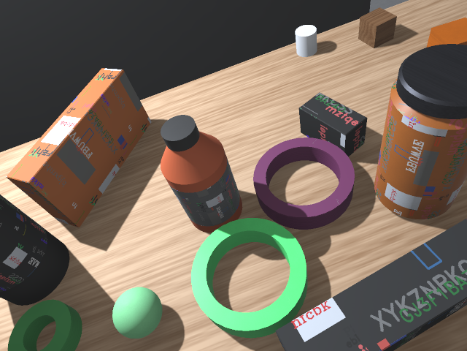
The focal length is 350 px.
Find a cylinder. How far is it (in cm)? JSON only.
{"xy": [306, 40], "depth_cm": 49.6}
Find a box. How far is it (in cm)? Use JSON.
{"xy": [83, 148], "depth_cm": 39.5}
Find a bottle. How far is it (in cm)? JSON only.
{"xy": [199, 175], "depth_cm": 29.7}
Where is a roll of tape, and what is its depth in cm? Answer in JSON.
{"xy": [41, 319], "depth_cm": 33.5}
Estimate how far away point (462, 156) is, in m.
0.254
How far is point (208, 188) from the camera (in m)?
0.309
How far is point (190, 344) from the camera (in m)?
0.305
